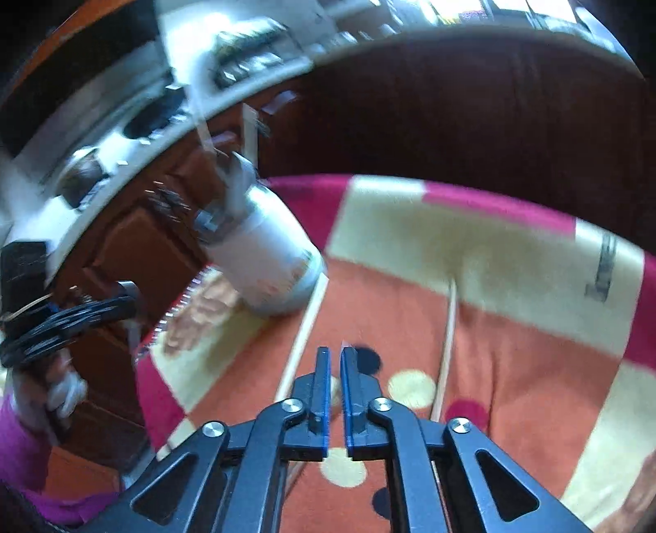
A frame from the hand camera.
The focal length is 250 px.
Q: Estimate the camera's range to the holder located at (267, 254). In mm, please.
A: 226mm
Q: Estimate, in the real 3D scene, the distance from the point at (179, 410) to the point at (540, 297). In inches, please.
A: 15.6in
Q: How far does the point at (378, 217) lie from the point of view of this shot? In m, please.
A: 0.262m
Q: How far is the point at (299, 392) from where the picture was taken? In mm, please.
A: 90mm
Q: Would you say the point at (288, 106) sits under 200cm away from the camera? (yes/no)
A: yes
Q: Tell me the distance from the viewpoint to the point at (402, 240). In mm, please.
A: 243mm
